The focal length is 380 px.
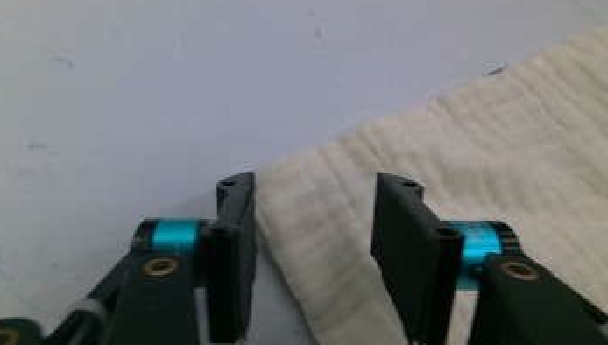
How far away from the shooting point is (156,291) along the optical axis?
0.060m

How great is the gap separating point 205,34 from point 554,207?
14.6cm

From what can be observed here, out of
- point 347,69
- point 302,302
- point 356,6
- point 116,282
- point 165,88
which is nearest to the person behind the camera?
point 116,282

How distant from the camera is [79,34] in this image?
13.6cm

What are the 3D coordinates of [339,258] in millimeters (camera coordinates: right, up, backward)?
(10, -26, -114)

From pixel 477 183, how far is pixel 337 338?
0.254 feet

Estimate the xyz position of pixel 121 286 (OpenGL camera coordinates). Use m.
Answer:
(-0.031, -0.019, -0.061)

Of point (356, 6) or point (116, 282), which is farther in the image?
point (356, 6)

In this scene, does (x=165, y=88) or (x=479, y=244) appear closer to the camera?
(x=479, y=244)

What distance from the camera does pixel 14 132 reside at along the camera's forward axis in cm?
11.1

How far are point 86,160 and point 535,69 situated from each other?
7.49 inches

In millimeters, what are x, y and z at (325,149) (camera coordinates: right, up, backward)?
(7, 8, -133)

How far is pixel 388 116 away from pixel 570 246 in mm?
77

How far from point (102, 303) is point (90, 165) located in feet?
0.205

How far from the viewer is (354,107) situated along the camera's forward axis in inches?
5.75

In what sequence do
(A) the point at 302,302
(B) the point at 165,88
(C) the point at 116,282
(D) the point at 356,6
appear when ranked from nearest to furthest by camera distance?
(C) the point at 116,282 → (A) the point at 302,302 → (B) the point at 165,88 → (D) the point at 356,6

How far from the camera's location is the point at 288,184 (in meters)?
0.123

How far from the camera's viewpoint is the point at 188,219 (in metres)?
0.080

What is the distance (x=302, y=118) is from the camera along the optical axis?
5.44 inches

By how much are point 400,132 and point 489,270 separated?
0.083 metres

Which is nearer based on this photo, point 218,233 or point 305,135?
point 218,233

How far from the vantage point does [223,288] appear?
72 millimetres

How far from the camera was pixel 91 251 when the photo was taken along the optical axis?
0.099 m
